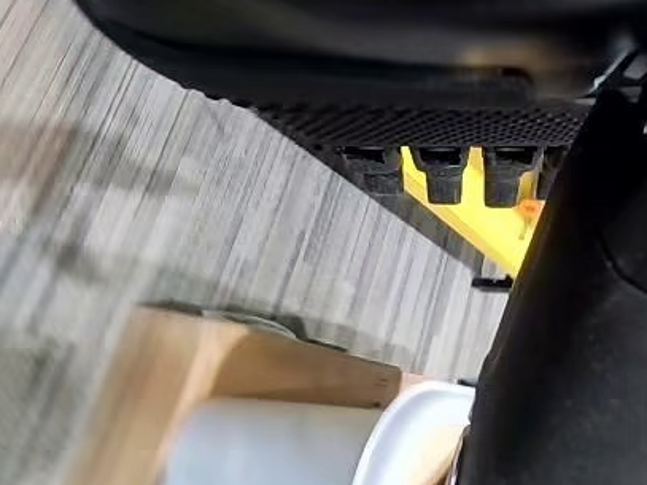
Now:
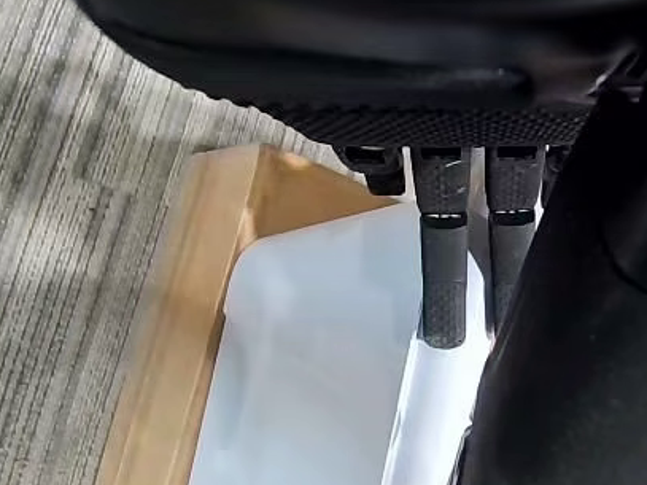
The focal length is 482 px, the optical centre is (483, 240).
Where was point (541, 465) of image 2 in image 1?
on the gripper
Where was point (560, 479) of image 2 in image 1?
on the gripper
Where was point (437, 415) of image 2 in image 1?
out of view
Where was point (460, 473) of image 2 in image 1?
on the gripper
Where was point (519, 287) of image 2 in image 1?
on the gripper
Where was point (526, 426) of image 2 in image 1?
on the gripper
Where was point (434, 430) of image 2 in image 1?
out of view
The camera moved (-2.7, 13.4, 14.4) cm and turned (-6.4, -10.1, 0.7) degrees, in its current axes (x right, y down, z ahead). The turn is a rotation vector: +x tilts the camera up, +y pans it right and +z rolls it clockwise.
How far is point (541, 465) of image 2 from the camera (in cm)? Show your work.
Same point in image 1: it moves with the camera, so can't triangulate
Depth ≈ 7.1 cm
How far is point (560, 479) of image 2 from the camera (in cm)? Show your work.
Same point in image 1: it moves with the camera, so can't triangulate
Depth ≈ 7.0 cm
